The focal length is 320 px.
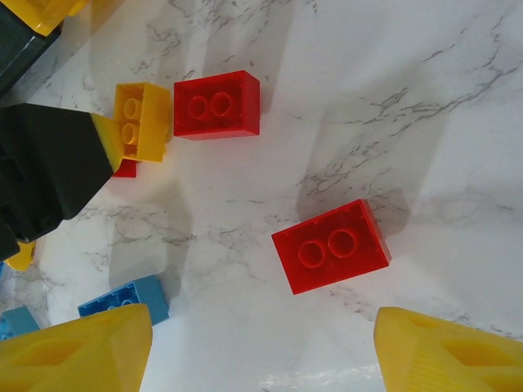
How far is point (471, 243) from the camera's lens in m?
0.144

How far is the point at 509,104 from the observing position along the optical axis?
13.8 cm

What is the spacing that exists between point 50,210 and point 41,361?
11.8 centimetres

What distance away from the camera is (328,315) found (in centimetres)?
17.3

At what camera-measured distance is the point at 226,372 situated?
0.203 metres

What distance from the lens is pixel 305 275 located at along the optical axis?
156 mm

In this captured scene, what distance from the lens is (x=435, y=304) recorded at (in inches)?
5.94

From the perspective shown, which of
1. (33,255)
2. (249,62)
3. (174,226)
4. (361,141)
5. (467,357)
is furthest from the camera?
(33,255)

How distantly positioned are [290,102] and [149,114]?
0.295ft

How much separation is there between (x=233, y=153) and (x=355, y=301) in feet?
0.360

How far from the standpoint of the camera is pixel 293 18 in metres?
0.180

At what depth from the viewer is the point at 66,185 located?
165 millimetres

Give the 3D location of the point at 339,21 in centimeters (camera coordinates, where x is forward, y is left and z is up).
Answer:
(16.9, -4.1, 9.4)

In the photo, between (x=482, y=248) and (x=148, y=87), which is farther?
(x=148, y=87)

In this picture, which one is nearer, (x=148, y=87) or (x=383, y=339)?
(x=383, y=339)

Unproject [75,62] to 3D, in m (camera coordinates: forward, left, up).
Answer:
(0.264, 0.154, 0.113)

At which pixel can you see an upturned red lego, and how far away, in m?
(331, 245), 0.151 m

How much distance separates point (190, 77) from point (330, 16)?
0.312 ft
